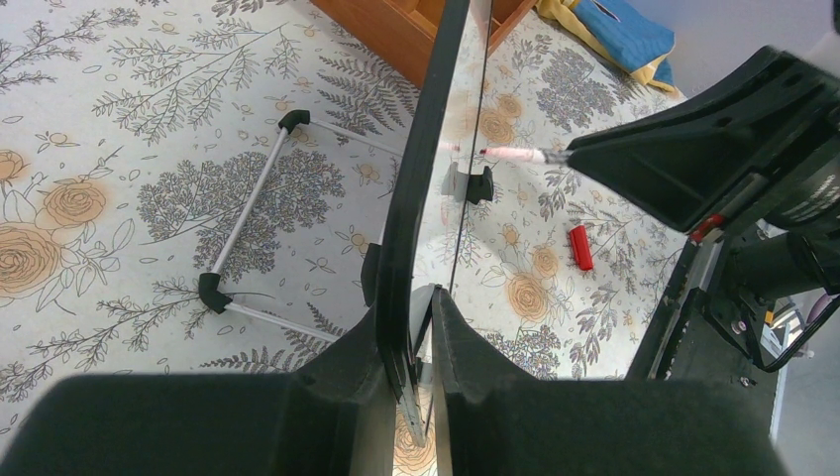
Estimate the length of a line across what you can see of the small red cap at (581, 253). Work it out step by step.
True size ≈ 4.0 cm
Endpoints: (575, 227), (585, 270)
Apparent size = √((585 - 575)² + (270 - 227)²) = 44 px
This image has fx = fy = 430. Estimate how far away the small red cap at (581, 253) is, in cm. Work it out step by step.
Depth = focal length × true size / apparent size = 430 × 4.0 / 44 = 39.1 cm
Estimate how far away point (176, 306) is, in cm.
23.6
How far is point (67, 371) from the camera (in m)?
0.205
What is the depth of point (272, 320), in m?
0.252
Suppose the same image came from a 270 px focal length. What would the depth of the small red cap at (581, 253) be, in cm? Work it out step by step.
Depth = focal length × true size / apparent size = 270 × 4.0 / 44 = 24.5 cm
